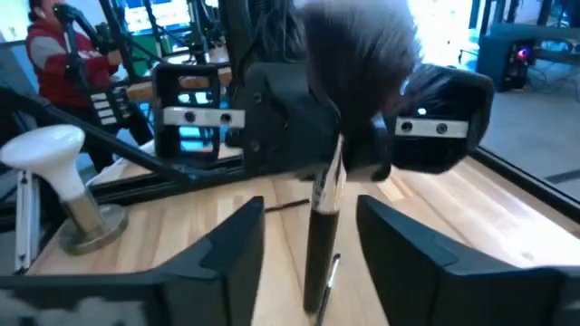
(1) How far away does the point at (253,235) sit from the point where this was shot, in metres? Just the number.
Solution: 0.08
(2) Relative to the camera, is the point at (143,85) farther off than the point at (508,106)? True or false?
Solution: False.
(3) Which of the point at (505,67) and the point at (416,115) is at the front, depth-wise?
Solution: point at (416,115)
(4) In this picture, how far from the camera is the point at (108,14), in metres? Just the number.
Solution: 1.40
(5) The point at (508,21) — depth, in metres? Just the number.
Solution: 3.11
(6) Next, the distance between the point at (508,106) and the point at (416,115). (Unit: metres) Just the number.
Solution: 3.06
